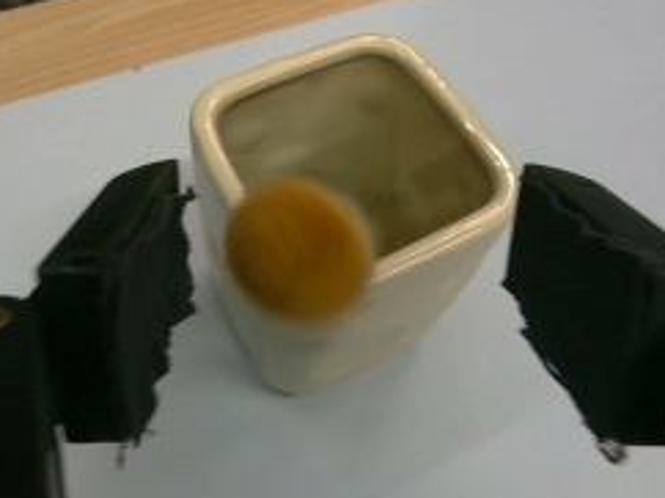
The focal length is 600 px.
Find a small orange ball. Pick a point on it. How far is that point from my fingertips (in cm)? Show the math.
Where the fingertips would meet: pixel (348, 221), depth ≈ 11.2 cm
Small orange ball: pixel (298, 243), depth ≈ 10.9 cm
Ahead = object depth − fingertip depth = 10.9 − 11.2 = -0.3 cm
Right of the fingertips ≈ -0.9 cm
Down from the fingertips ≈ 0.4 cm
Distance = √(ahead² + right² + down²) = √((-0.3)² + (-0.9)² + 0.4²) = 1.0 cm
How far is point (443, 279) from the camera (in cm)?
17.8
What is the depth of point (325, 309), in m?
0.11
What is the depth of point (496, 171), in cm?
17.3
